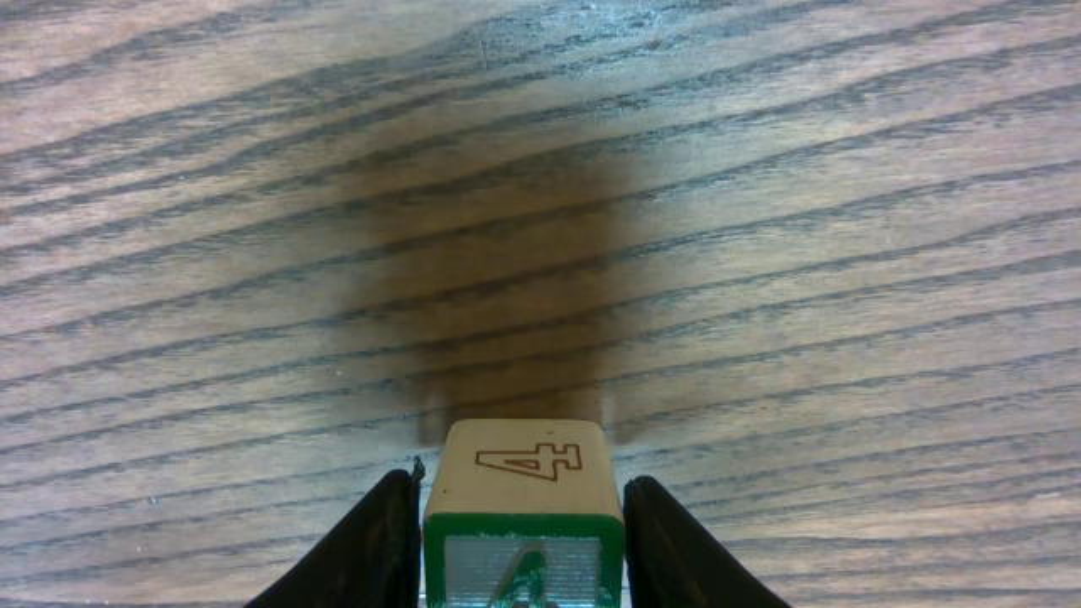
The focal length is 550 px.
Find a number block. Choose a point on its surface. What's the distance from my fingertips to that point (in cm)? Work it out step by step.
Where the fingertips would meet: pixel (534, 503), depth ≈ 9.5 cm
Number block: pixel (524, 515), depth ≈ 7.6 cm
Forward = object depth − fingertip depth = 7.6 − 9.5 = -1.9 cm
Right of the fingertips ≈ -0.1 cm
Down from the fingertips ≈ -0.5 cm
Total distance = √(forward² + right² + down²) = √((-1.9)² + (-0.1)² + (-0.5)²) = 2.0 cm
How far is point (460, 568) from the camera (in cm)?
7.6
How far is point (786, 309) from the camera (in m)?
0.102
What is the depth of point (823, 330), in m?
0.103
